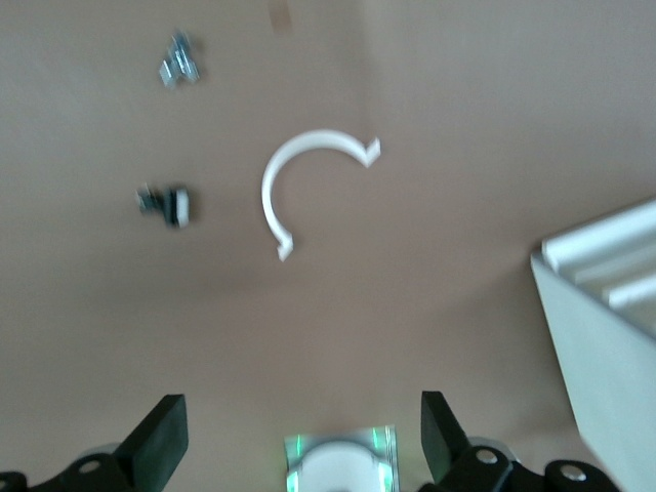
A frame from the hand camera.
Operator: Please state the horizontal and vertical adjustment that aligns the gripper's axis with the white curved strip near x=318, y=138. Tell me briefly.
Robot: Shift 0.7 centimeters left and 17.5 centimeters up.
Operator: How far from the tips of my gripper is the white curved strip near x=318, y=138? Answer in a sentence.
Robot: Measured at the fingertips, my distance to the white curved strip near x=318, y=138 is 40.5 centimeters.
